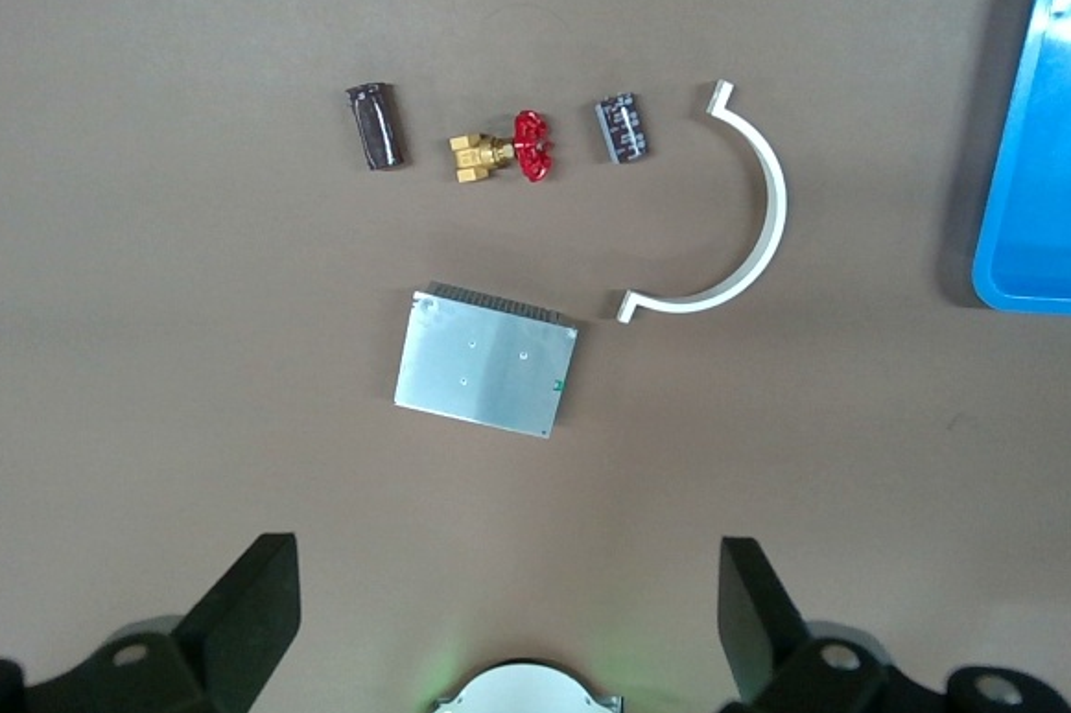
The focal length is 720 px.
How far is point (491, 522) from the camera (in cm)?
65.2
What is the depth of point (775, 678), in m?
0.10
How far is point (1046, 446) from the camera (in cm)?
62.7
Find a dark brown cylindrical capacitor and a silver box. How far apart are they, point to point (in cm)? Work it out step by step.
Dark brown cylindrical capacitor: at (369, 96), depth ≈ 52.5 cm
Silver box: at (487, 358), depth ≈ 56.5 cm
Gap in the image plane ≈ 21.2 cm
Depth gap = 56.5 - 52.5 = 4.0 cm
Straight-line distance = √(gap in the image plane² + depth gap²) = √(21.2² + 4.0²) = 21.6 cm
